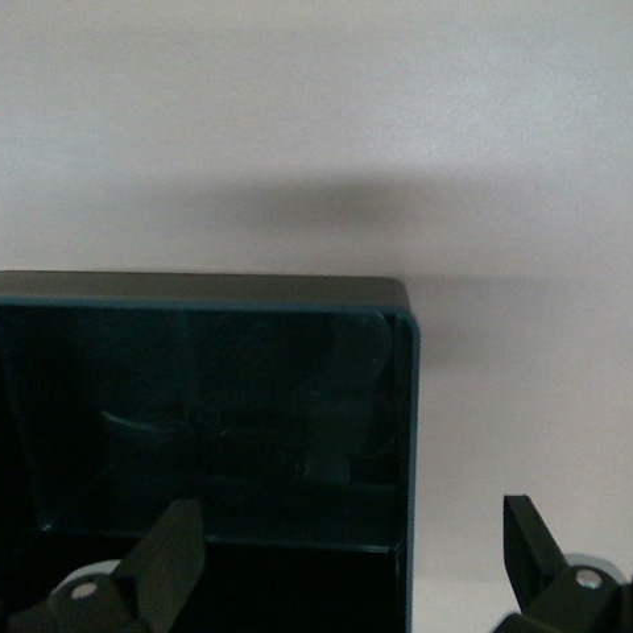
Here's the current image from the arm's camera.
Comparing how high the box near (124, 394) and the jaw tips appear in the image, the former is higher.
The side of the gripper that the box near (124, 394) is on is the left.
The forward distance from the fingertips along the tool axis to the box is 21.6 centimeters.
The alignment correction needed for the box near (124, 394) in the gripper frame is 18.3 centimeters left and 2.2 centimeters down.
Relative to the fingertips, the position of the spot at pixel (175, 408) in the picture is higher.
